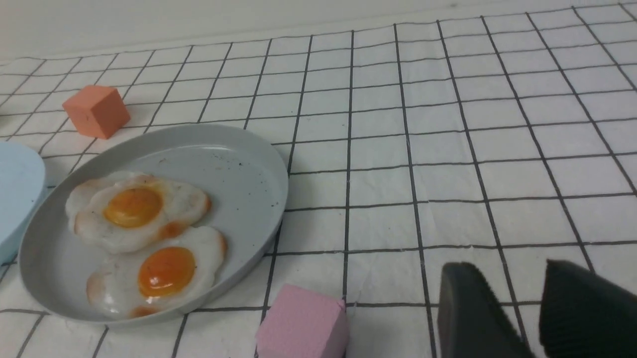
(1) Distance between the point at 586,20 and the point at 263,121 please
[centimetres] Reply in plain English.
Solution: It's about 35.7 cm.
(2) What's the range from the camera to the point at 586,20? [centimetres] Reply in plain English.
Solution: It's roughly 47.7 cm from the lens.
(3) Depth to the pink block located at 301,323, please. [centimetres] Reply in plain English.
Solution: I'd estimate 21.8 cm.
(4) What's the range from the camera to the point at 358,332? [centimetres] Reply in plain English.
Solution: The camera is 24.8 cm from the point at 358,332.
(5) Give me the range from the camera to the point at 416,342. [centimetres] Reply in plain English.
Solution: About 24.0 cm from the camera.
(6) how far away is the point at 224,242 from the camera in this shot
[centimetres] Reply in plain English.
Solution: Roughly 30.4 cm.
